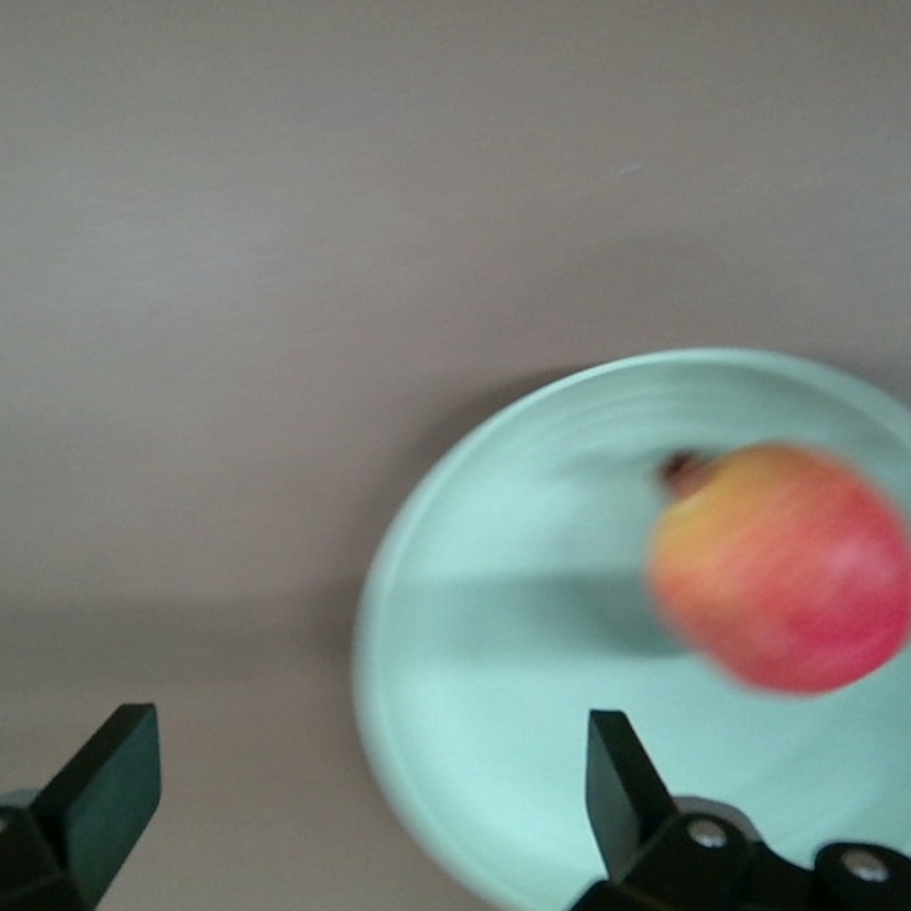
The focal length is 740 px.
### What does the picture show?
A red and yellow fruit that looks like a pomegranate sits on a pale green plate, with dark gripper fingers at the bottom of the view.

### Does the apple seen at (784, 566) lie closer than 300mm to the tips of the claw? True or false?
True.

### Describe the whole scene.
A round, mint-green plate rests on a plain brownish-grey surface and is partly cut off at the right. A slightly blurry red and yellow fruit with a dark crown-like tip, probably a pomegranate, lies on it. Two black gripper fingers reach in from the bottom, one at the left and one overlapping the plate.

### What's the offset between my fingertips and the green plate seen at (479, 743), per axis of my own frame?
31mm right / 63mm down / 110mm forward.

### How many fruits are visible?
Just one.

